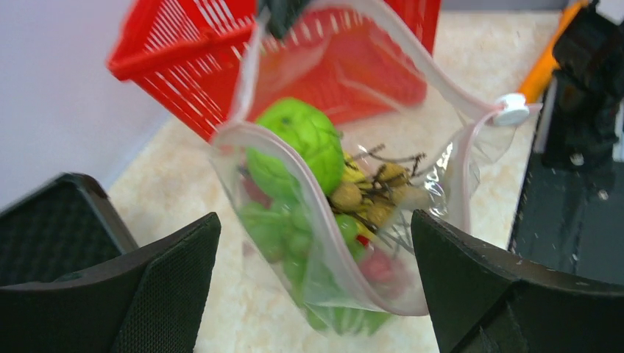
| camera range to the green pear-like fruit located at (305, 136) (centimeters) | 19.0 |
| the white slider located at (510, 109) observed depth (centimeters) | 15.1 |
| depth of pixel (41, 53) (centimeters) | 53.4 |
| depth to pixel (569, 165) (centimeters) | 39.9 |
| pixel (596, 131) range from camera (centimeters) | 40.6 |
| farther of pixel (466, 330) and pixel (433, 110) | pixel (433, 110) |
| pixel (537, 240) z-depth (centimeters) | 36.7 |
